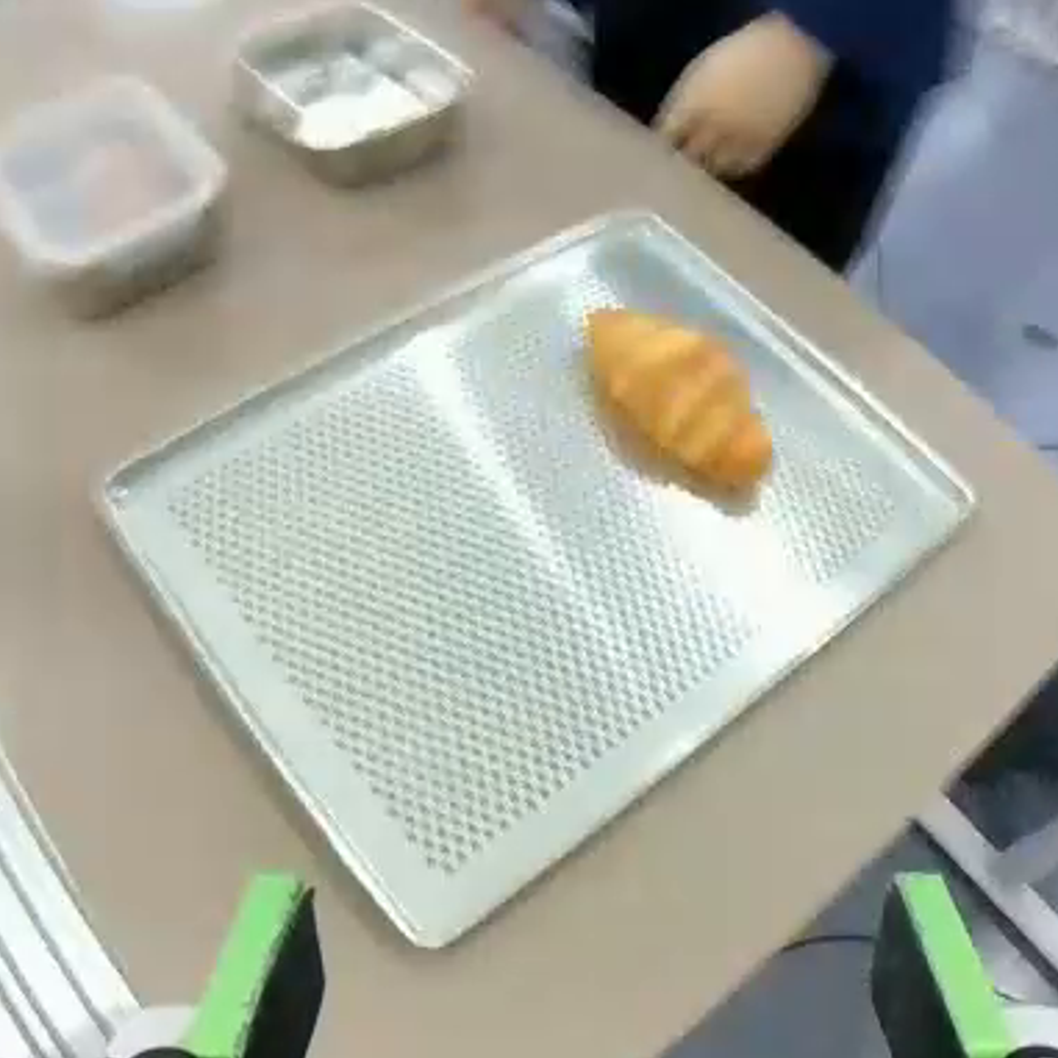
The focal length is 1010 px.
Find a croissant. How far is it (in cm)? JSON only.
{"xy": [665, 376], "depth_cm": 53.9}
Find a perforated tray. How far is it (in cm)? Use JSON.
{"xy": [473, 626], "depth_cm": 50.0}
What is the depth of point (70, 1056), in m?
0.491
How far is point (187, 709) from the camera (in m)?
0.459
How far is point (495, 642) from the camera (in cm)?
49.7
